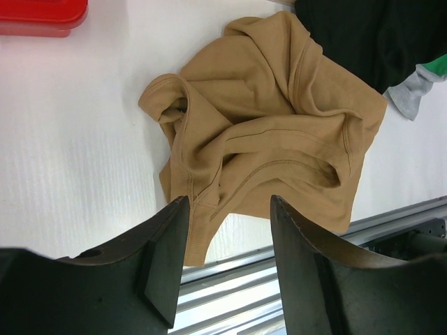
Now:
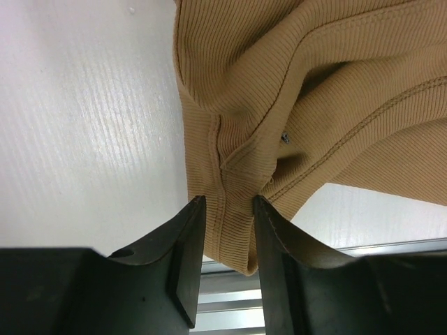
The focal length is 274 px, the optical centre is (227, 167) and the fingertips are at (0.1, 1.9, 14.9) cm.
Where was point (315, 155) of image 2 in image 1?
[228, 193]
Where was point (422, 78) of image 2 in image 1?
[265, 161]
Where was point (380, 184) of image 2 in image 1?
[255, 212]
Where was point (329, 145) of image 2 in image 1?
[234, 189]
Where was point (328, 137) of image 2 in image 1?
[234, 185]
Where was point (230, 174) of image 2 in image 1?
[198, 204]
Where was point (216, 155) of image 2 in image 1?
[192, 195]
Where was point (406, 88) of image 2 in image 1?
[260, 165]
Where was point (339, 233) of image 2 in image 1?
[238, 244]
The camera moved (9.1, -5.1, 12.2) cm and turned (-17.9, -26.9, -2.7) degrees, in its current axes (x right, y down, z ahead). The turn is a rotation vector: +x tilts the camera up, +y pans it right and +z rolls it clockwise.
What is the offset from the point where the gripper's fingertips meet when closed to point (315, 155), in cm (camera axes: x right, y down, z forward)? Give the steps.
Same point in image 1: (228, 193)
Lens distortion: small
Without the rotation = (228, 193) rotated by (17.9, 26.9, 2.7) degrees = (371, 106)
Shift in x = 371 - 315 = 56 px
Pixels from centre = 371 - 227 = 144 px
Depth = (focal length · move right - pixels from centre · move ahead) / shift = (274 · 9.1 - 144 · 12.2) / 56 = (2493.4 - 1756.8) / 56 = 736.6 / 56 = 13.2 cm
Right of the camera = (x - centre x) · depth / focal length = (315 - 227) · 13.2 / 274 = 4.2 cm
Down from the camera = (y - centre y) · depth / focal length = (155 - 167) · 13.2 / 274 = -0.6 cm
Offset = (right, down, depth) - fingertips = (4.2, -0.6, 13.2) - (0.1, 1.9, 14.9) = (4.1, -2.5, -1.7) cm
Would the fingertips close on that exact spot? no
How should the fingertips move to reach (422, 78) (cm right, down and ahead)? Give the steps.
Same point in image 1: (265, 161)
Lens distortion: small
Without the rotation = (265, 161) rotated by (17.9, 26.9, 2.7) degrees = (430, 65)
Shift in y = 65 - 78 = -13 px
Pixels from centre = 65 - 167 = -102 px
Depth = (focal length · move down - pixels from centre · move ahead) / shift = (274 · (-5.1) - (-102) · 12.2) / (-13) = (-1397.4 - (-1244.4)) / (-13) = -153 / (-13) = 11.8 cm
Right of the camera ≈ 8.5 cm
Down from the camera ≈ -3.9 cm
Offset = (right, down, depth) - fingertips = (8.5, -3.9, 11.8) - (0.1, 1.9, 14.9) = (8.4, -5.8, -3.1) cm
Would the fingertips close on that exact spot? no
